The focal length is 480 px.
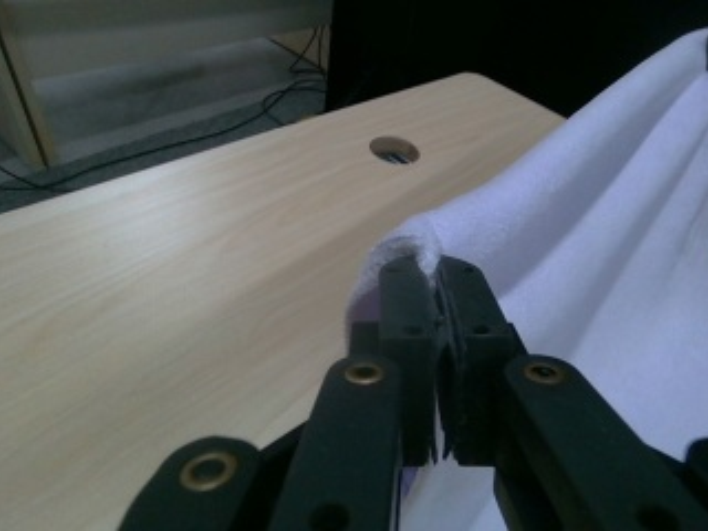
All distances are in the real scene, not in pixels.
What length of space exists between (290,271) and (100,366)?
0.417 feet

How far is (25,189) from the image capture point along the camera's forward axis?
1.281 meters

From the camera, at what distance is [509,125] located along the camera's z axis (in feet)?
1.784

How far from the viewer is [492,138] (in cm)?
51.4

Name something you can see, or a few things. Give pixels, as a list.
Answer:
- towel (618,255)

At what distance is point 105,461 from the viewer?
23.3 cm

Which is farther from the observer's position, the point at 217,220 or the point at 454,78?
the point at 454,78

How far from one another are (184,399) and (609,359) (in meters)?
0.254

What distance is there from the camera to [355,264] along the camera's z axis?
1.142 ft

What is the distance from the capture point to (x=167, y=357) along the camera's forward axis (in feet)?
0.907

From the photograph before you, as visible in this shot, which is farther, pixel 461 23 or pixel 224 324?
pixel 461 23

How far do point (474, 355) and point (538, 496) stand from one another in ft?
0.072

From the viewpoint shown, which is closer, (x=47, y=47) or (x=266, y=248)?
(x=266, y=248)

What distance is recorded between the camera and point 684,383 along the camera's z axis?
0.983 feet

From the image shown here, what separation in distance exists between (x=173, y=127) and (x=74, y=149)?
0.299m

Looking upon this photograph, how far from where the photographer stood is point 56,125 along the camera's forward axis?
1.491m

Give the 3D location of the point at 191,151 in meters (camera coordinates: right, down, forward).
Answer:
(-0.501, -0.353, 1.516)

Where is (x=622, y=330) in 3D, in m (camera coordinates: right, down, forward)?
(0.174, 0.042, 0.301)
